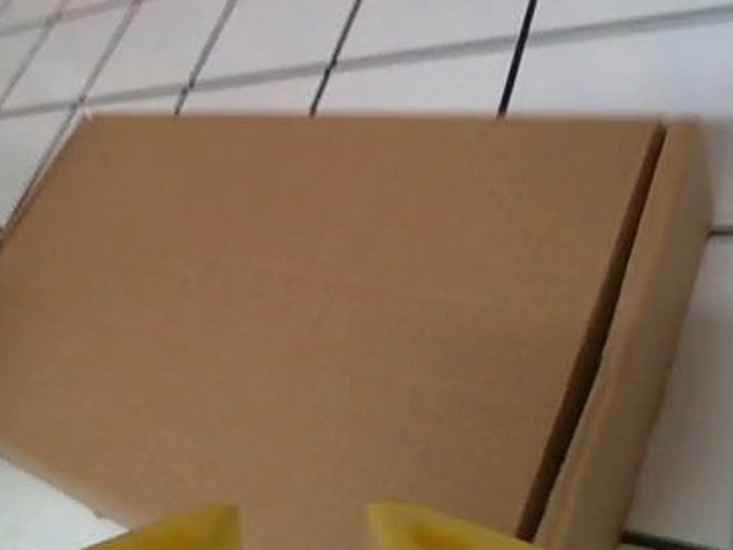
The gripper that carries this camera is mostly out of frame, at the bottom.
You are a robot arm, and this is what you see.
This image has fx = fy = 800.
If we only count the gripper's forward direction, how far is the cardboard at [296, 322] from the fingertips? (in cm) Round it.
14

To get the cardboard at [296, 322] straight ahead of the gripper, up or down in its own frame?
down

